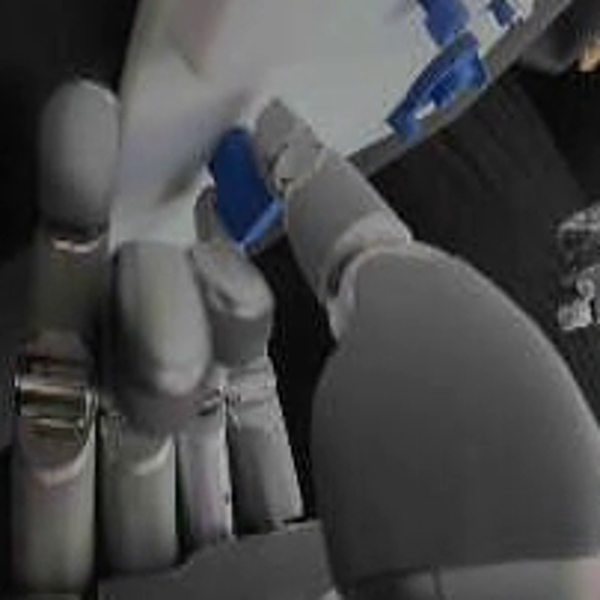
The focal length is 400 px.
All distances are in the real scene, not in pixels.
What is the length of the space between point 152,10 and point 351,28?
0.05 meters

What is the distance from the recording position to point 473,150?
1442 mm

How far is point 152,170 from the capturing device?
0.10 meters

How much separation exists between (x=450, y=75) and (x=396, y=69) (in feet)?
0.22

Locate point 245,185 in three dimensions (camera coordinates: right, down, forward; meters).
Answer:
(-0.015, -0.025, 0.107)

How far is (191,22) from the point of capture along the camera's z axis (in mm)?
60

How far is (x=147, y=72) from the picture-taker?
0.07 metres

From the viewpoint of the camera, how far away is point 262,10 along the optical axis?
0.208 feet

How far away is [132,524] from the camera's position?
0.267 feet

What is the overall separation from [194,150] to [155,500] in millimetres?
78

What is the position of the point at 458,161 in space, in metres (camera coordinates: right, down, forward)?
(0.564, -0.392, 1.322)

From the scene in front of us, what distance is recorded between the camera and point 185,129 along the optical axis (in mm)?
100

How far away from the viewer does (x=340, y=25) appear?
0.09m

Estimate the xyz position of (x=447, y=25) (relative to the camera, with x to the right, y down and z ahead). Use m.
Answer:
(0.041, -0.061, 0.097)

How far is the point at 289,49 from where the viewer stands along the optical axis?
3.20 inches
